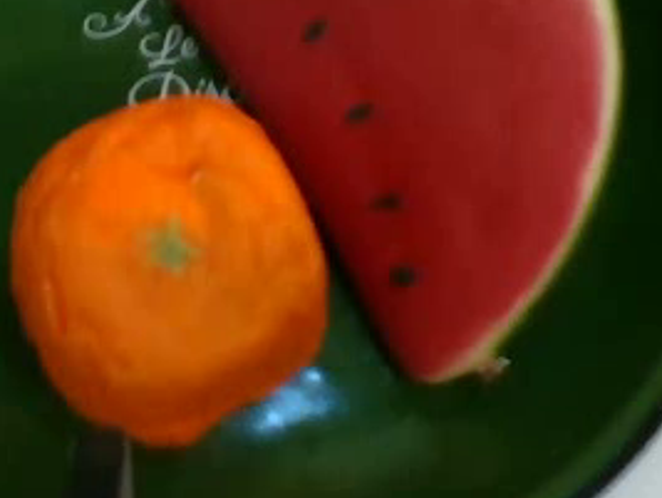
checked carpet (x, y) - Can't see any checked carpet
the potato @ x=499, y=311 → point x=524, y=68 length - Not in this picture
